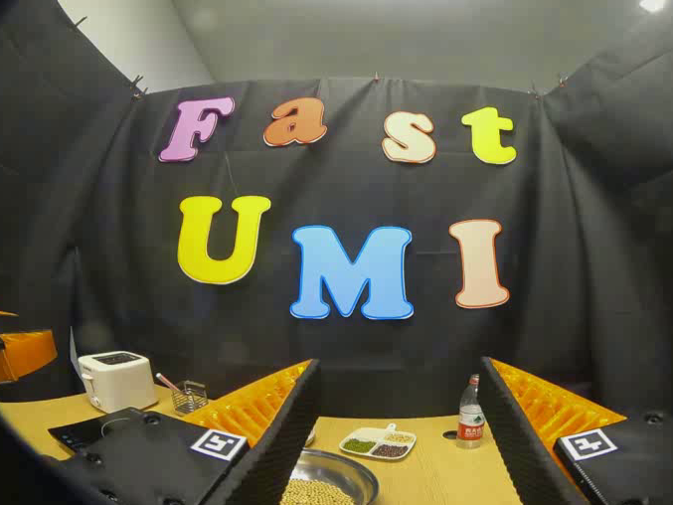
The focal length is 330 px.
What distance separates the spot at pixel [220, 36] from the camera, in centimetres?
195.8cm.
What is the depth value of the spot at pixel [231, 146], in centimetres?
107.8cm.
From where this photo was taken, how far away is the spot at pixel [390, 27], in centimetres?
179.9cm.
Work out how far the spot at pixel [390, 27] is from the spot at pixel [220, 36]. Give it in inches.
55.8in.
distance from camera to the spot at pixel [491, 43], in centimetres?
170.7cm.
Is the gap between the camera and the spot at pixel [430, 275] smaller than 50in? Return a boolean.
True
